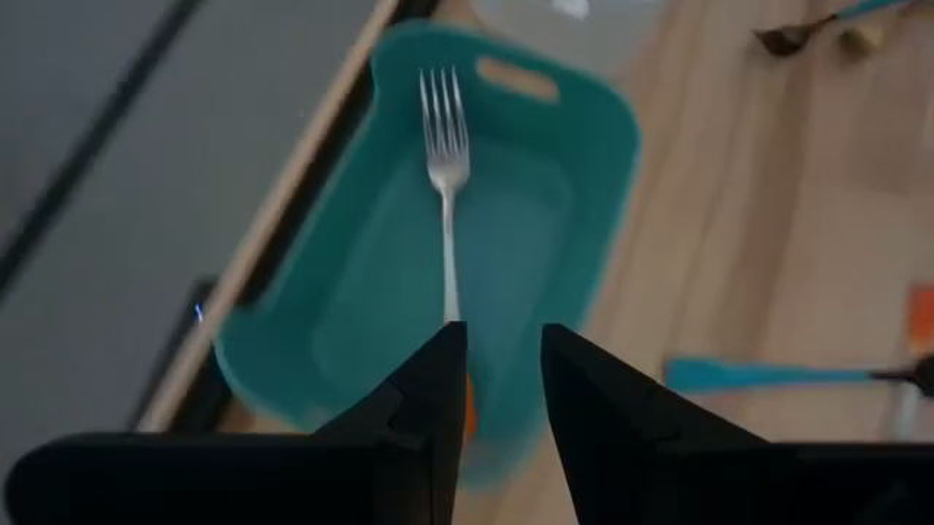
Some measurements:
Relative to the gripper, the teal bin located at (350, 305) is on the left.
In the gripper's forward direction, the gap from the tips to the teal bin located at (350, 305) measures 0.155 m.
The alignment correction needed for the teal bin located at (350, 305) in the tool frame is 0.080 m to the left and 0.060 m down.
